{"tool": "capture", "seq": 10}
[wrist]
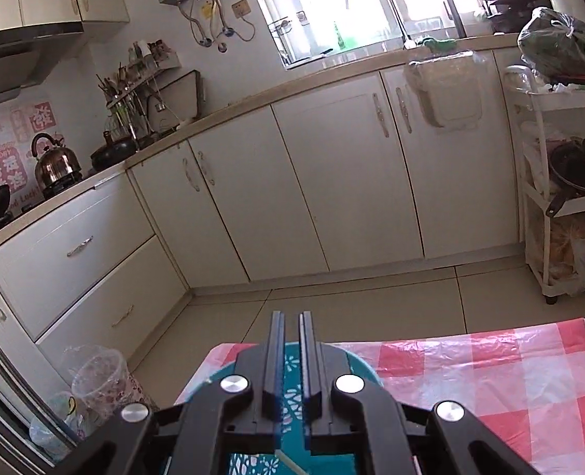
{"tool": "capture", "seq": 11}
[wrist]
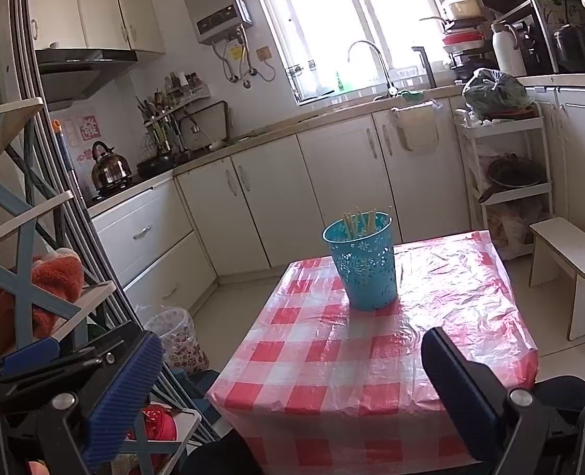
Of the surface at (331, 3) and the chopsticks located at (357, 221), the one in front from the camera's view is the chopsticks located at (357, 221).
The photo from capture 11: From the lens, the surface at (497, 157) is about 1186 mm away.
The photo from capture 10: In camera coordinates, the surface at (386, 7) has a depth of 1170 mm.
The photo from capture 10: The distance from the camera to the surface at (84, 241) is 1046 mm.
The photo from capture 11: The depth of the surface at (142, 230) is 1430 mm.
